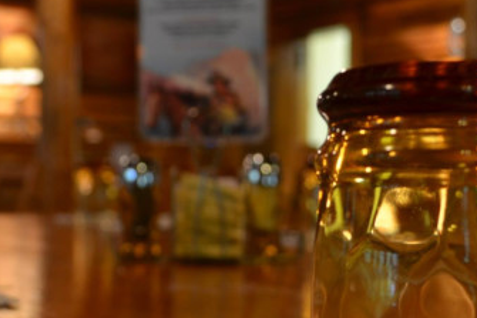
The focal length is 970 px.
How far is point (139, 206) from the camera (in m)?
1.45
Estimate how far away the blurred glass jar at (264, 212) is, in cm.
145.1
